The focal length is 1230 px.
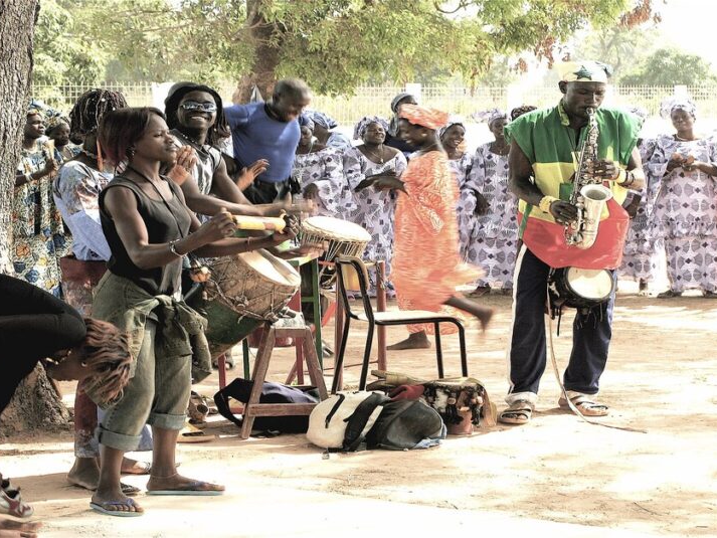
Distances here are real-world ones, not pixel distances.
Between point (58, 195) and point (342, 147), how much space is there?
7.44m

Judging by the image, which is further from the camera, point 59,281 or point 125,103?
point 59,281

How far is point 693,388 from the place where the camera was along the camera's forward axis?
7.92 metres

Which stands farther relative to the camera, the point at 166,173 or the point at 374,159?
the point at 374,159

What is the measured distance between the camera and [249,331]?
601 cm

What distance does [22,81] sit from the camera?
6.30m

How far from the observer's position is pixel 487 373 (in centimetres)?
866

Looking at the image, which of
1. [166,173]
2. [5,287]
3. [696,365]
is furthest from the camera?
[696,365]

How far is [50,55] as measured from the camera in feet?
95.0

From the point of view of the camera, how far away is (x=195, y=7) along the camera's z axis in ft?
61.2

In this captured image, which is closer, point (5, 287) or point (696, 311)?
point (5, 287)

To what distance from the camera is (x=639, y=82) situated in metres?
54.3

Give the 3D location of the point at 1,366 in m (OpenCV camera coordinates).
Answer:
(-1.22, 0.33, 4.17)

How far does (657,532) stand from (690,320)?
7344 mm

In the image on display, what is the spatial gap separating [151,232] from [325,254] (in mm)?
2375

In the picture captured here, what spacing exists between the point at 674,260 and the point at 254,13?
23.4ft

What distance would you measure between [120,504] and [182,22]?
56.5 ft

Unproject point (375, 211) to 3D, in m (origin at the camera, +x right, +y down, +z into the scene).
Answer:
(0.19, -0.63, 13.46)

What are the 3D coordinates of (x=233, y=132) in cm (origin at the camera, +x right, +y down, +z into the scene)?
(-81, -89, 799)

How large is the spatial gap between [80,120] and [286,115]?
92.2 inches

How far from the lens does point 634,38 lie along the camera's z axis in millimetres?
69516

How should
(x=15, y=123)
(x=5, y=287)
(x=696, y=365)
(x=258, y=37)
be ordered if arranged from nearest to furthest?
(x=5, y=287) → (x=15, y=123) → (x=696, y=365) → (x=258, y=37)

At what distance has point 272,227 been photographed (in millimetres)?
4852
